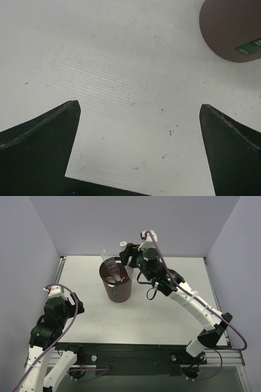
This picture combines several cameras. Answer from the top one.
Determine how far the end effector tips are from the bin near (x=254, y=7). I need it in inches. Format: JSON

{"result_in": 9.3}

